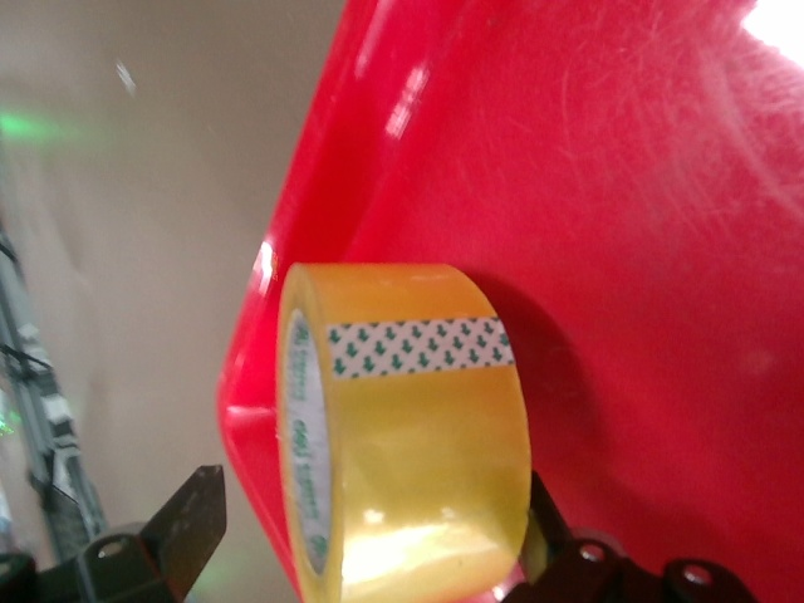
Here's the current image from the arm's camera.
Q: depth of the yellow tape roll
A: 11.4 cm
